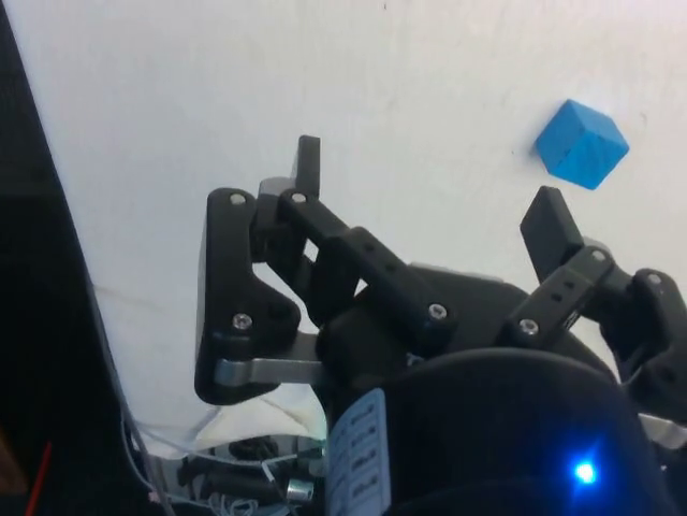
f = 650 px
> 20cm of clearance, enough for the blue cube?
yes
